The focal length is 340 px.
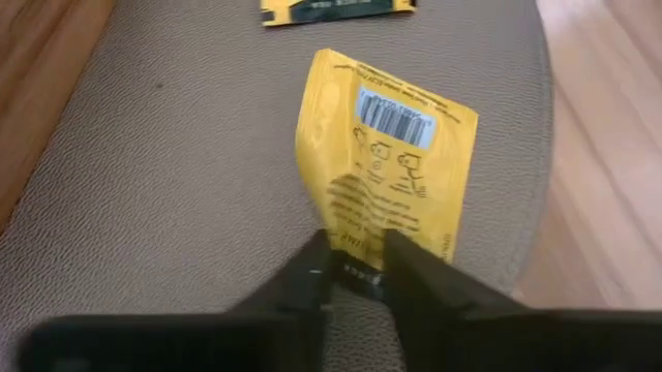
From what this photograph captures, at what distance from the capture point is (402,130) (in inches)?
3.49

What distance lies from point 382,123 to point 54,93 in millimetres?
97

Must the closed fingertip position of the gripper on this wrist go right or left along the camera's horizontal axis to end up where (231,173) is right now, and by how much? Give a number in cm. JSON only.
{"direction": "left", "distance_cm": 3.7}

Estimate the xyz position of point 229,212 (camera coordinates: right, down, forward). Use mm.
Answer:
(-27, 7, 90)

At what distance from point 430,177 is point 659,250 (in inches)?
2.52

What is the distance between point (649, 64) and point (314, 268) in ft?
0.386

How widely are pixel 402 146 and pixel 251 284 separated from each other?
5.3 centimetres

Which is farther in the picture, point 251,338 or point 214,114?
point 214,114

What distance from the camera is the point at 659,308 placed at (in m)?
0.085

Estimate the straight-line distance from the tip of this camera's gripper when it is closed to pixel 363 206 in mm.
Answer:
28

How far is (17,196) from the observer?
0.092 m

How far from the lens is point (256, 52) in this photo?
0.333ft

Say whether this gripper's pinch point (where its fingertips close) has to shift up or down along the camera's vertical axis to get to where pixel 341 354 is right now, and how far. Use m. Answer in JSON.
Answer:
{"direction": "down", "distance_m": 0.021}

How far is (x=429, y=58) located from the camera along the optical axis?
3.98 inches

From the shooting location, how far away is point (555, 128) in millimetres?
96

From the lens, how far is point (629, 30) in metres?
0.104

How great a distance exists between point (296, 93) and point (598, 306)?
98 millimetres

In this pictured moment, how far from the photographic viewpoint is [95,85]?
10.0cm

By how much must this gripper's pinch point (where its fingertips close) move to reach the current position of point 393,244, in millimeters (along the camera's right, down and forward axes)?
(6, -4, -22)

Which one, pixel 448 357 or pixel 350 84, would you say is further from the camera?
pixel 350 84

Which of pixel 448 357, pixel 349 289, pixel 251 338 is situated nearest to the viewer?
pixel 251 338

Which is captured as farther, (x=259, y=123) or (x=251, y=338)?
(x=259, y=123)

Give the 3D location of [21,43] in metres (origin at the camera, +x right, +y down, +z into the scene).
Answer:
(-0.090, -0.042, 0.098)

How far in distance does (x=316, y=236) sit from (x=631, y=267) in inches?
3.28

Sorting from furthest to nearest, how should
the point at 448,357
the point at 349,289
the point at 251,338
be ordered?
the point at 349,289 > the point at 448,357 > the point at 251,338

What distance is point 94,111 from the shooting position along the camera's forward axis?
98 millimetres

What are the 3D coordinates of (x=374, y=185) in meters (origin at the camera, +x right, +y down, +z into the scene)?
(0.012, -0.001, 0.086)
